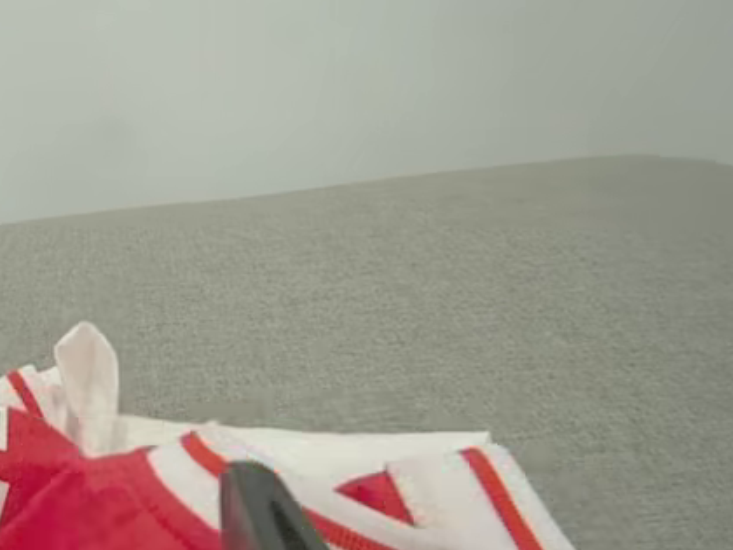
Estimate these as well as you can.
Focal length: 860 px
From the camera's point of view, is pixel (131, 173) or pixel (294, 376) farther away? pixel (131, 173)
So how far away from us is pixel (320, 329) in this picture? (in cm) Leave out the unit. 31.7
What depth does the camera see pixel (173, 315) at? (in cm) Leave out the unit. 32.3
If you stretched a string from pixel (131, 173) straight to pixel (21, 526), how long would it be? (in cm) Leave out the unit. 48.9
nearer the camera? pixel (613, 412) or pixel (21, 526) pixel (21, 526)
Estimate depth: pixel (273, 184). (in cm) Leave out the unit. 64.5
